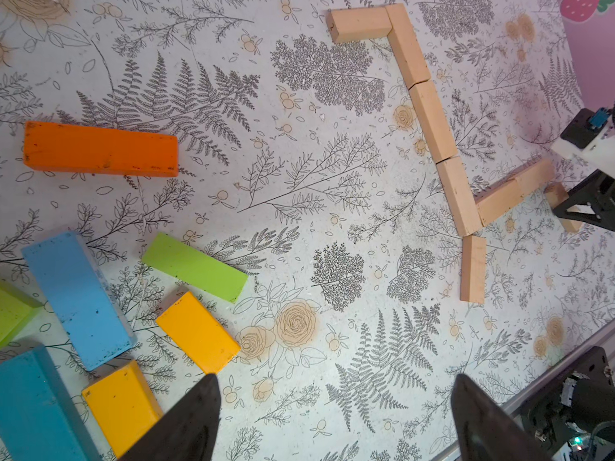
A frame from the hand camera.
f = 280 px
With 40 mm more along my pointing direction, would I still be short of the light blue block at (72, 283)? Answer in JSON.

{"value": true}

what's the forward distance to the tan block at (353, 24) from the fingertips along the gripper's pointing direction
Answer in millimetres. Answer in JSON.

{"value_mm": 296}

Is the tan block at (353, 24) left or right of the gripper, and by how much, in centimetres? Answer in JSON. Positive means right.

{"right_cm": 1.6}

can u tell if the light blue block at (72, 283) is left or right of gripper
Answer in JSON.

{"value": "left"}

